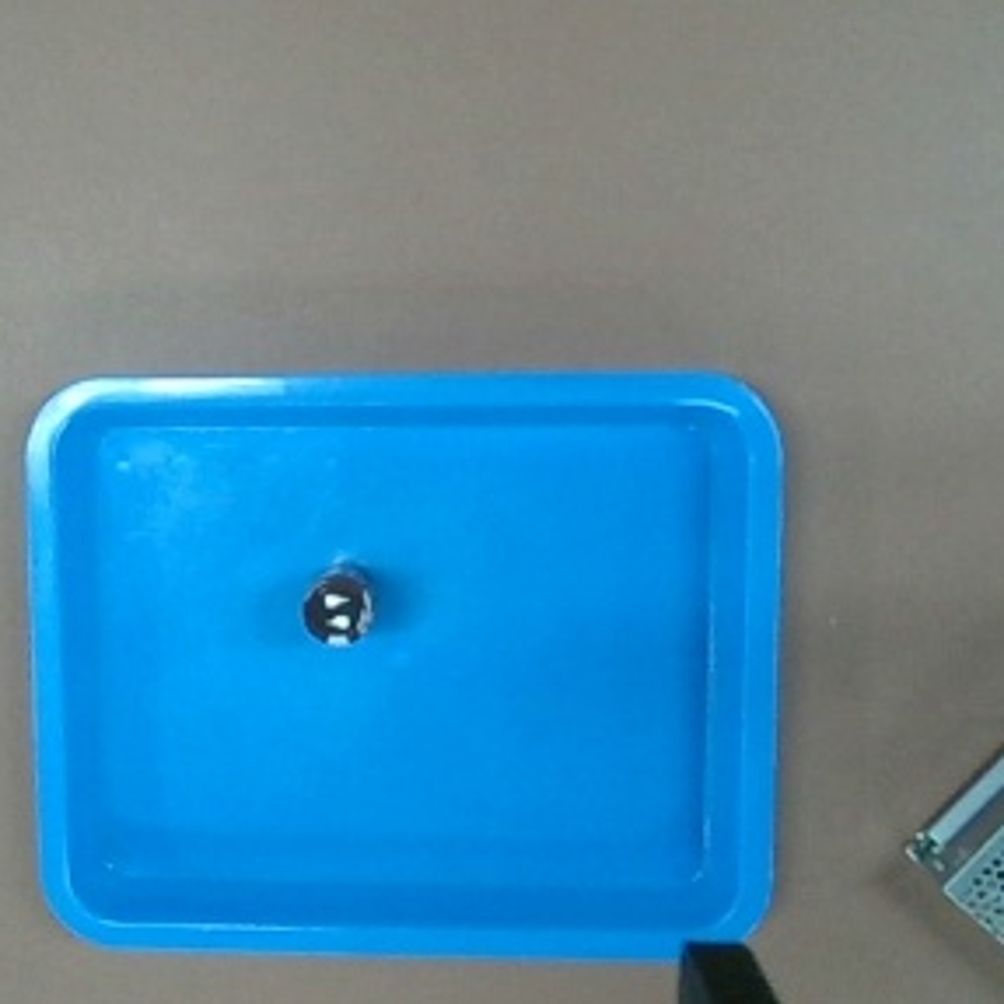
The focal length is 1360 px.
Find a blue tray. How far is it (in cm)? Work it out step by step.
Pixel: (512, 767)
Endpoints: (36, 666), (774, 666)
Apparent size = 774 - 36 = 738 px
Physical size ≈ 33.3 cm
Depth = focal length * physical size / apparent size = 1360 * 33.3 / 738 = 61.4 cm
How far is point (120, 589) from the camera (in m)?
0.64
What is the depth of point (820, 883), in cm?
63.6
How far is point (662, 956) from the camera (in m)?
0.62
